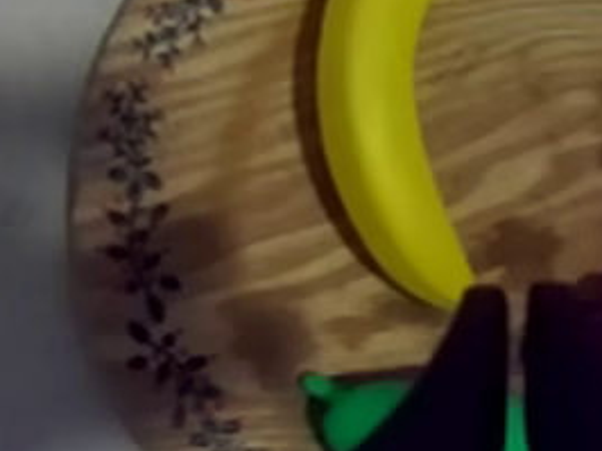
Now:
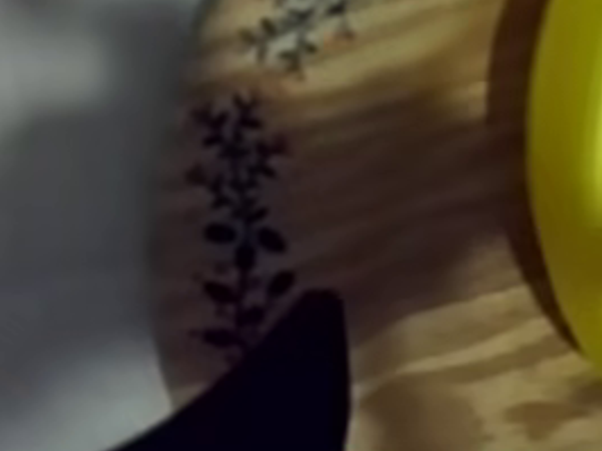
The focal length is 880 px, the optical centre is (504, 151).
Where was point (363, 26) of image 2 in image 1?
[210, 37]
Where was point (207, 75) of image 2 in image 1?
[112, 67]
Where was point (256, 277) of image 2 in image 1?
[142, 207]
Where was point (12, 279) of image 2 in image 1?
out of view
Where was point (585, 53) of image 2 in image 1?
[345, 33]
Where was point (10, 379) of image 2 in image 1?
out of view
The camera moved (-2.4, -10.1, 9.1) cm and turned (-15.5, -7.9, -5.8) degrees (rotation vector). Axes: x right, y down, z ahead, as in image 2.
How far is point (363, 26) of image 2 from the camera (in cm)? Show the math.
Match in image 1: (210, 37)
Lens distortion: too large to triangulate
Estimated depth ≈ 19.9 cm
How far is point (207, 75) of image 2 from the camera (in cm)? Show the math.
Match in image 1: (112, 67)
Lens distortion: too large to triangulate
Estimated depth ≈ 19.0 cm
